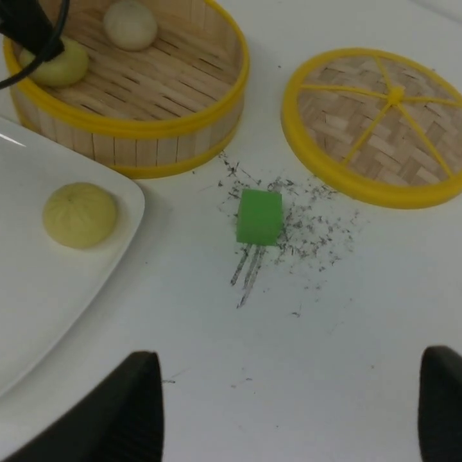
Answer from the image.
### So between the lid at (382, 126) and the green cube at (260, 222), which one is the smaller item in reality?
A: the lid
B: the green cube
B

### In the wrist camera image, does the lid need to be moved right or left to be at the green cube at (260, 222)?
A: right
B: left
B

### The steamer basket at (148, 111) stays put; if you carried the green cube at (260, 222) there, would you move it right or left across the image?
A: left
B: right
A

